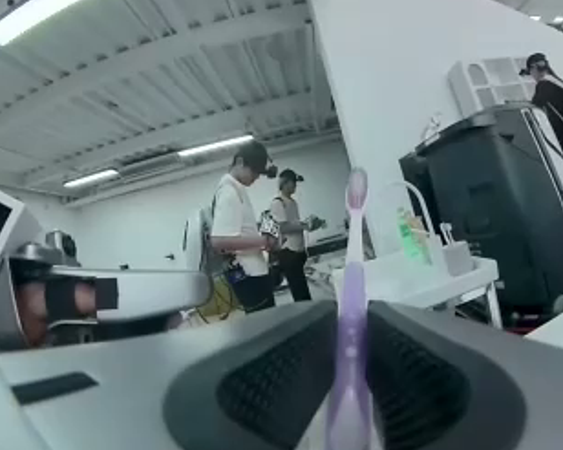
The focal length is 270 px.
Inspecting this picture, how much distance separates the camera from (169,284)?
18.9cm

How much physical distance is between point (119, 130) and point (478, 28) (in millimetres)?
4881

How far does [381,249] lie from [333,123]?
3287 mm

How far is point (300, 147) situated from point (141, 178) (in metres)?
2.87

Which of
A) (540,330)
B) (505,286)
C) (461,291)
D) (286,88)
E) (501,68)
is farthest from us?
(286,88)

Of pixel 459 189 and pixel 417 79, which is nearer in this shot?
pixel 459 189

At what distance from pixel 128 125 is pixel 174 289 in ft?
14.18

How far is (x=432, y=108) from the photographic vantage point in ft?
6.79

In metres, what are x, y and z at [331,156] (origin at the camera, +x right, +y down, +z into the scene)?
(0.791, -1.104, 4.349)

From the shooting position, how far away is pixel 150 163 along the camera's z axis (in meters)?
4.71

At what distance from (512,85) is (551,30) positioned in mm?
1599

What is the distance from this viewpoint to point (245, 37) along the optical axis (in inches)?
81.44

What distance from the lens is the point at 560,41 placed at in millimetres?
1784

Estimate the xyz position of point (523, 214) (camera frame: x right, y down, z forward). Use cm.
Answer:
(96.9, 0.2, 85.6)

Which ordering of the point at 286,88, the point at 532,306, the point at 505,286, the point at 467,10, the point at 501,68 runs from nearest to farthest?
the point at 532,306 < the point at 505,286 < the point at 501,68 < the point at 467,10 < the point at 286,88

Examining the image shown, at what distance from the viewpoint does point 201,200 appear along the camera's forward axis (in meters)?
4.86

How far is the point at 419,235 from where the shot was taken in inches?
38.47

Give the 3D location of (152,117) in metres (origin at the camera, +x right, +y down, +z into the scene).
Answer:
(-1.835, -1.384, 3.647)

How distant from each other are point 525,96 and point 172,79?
3.72 metres

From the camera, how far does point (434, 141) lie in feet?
3.71

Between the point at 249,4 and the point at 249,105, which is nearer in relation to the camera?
the point at 249,4

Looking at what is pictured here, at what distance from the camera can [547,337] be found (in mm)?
301

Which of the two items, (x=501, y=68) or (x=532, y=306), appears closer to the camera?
(x=532, y=306)
